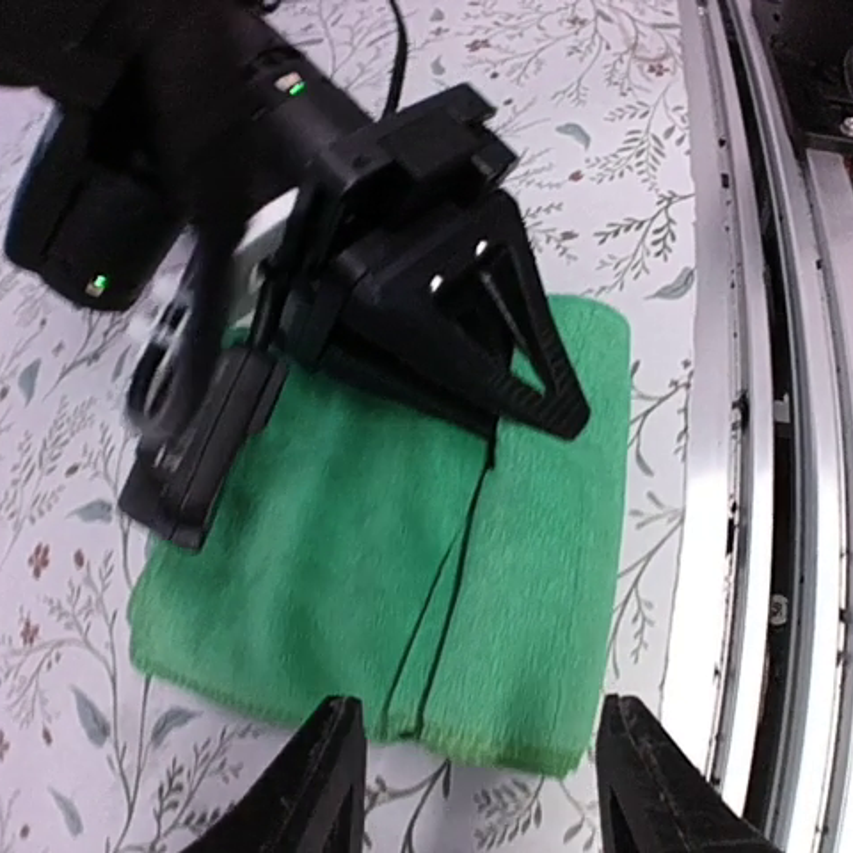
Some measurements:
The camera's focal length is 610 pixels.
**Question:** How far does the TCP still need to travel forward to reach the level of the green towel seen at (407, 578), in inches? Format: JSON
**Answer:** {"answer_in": 3.4}

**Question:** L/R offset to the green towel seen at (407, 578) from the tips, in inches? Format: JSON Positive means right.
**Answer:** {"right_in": -0.9}

